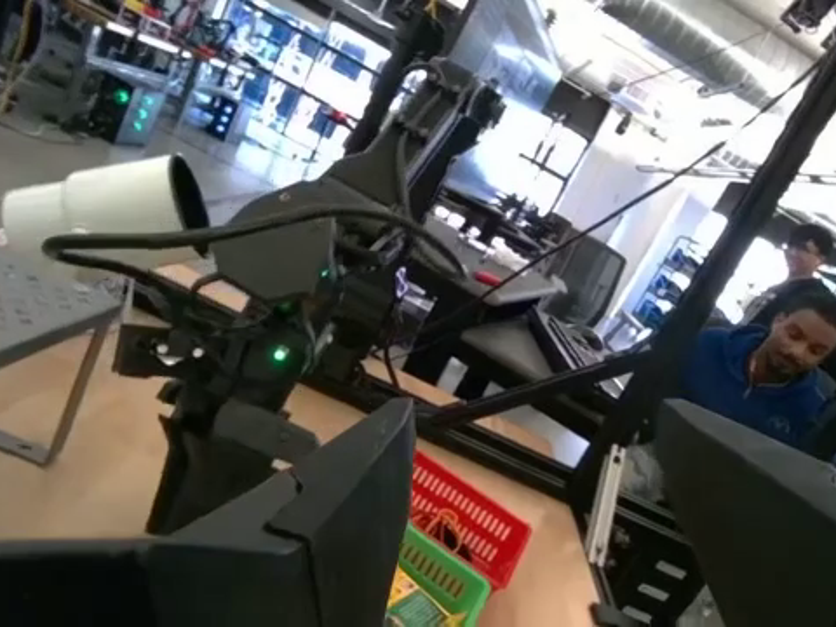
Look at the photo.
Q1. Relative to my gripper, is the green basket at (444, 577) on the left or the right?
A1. Confirmed: left.

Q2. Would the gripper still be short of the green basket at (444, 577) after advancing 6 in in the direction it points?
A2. Yes.

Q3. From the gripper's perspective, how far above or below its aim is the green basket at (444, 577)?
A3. Shift 11.1 in down to line up.

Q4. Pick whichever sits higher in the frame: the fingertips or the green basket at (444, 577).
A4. In the frame, the fingertips appear higher than the green basket at (444, 577).

